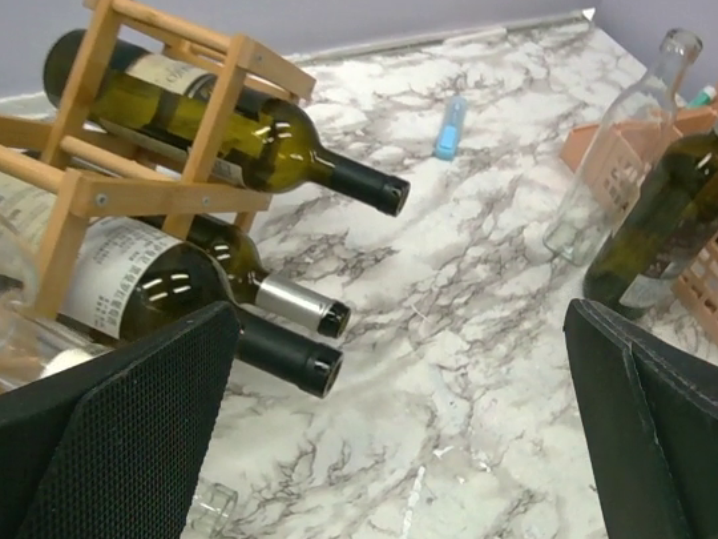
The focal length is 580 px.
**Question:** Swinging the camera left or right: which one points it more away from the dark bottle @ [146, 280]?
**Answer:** right

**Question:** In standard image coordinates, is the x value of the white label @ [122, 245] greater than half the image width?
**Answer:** no

